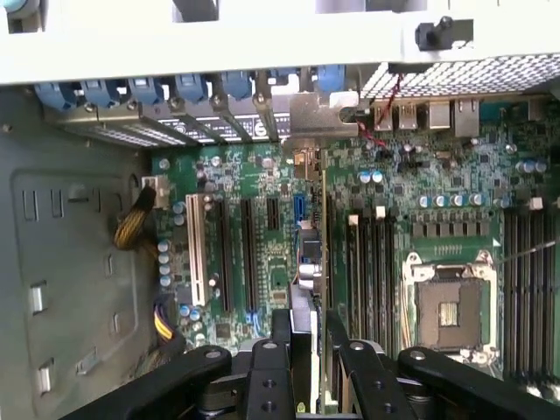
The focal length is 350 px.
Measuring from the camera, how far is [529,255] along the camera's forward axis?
10.53 inches

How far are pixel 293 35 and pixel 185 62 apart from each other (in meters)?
0.038

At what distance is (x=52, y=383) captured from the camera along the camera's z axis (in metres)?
0.164

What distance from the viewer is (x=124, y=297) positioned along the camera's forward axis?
0.778 feet

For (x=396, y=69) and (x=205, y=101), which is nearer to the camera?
(x=396, y=69)

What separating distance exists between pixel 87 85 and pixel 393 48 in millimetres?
124

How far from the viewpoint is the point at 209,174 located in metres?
0.272

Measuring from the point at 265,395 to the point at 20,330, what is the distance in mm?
129

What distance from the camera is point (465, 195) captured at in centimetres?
26.6

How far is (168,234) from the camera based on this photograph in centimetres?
27.5

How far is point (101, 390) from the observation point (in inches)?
8.01

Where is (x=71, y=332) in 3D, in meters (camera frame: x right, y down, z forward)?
(-0.110, 0.063, 0.180)

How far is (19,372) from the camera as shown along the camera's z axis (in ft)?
0.479

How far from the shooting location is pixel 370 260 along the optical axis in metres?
0.271

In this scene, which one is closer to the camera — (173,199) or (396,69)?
(396,69)

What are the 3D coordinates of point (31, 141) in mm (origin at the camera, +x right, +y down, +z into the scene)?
(-114, -33, 156)

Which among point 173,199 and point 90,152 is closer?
point 90,152

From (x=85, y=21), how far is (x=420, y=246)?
0.326 metres

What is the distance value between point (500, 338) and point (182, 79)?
298 millimetres

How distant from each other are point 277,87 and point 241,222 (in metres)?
0.134

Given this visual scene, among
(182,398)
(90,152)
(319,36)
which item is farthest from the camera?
(90,152)

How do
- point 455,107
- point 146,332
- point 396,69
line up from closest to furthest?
point 396,69 → point 455,107 → point 146,332

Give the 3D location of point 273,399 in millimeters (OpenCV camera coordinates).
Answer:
(-1, 42, 77)
